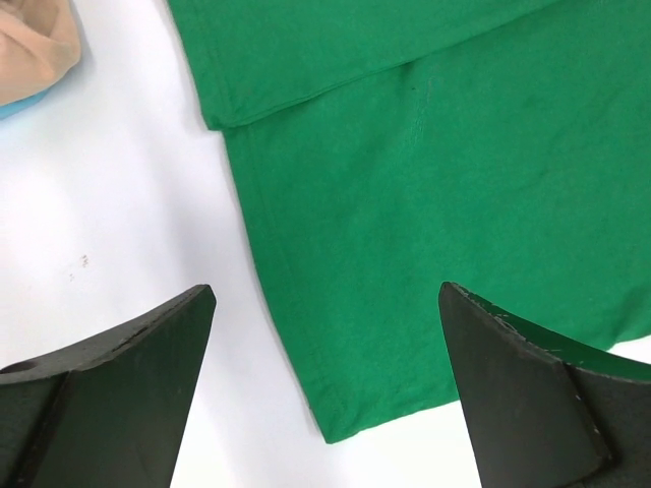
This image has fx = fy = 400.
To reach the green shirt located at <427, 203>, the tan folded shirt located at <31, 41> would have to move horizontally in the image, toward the right.
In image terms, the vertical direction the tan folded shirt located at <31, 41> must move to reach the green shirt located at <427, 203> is down.
